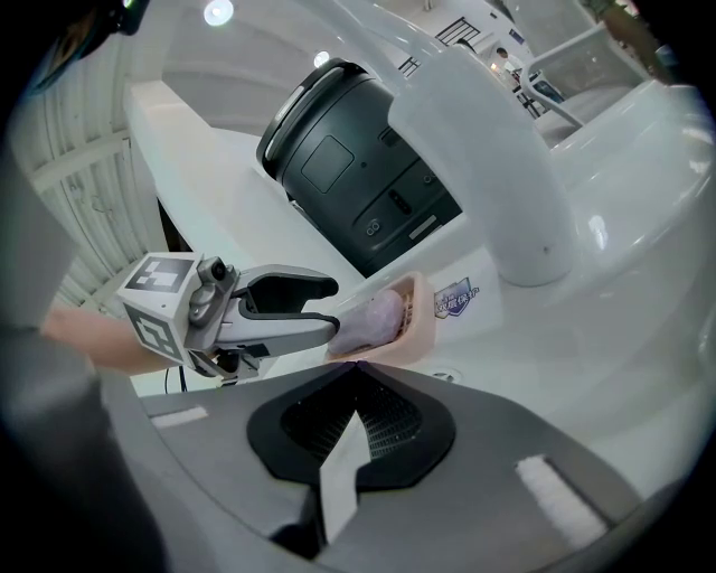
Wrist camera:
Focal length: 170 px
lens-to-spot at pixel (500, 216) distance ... 0.062 m
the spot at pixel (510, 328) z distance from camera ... 0.071 m
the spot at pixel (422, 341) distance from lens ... 0.108 m
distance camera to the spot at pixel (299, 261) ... 0.440 m
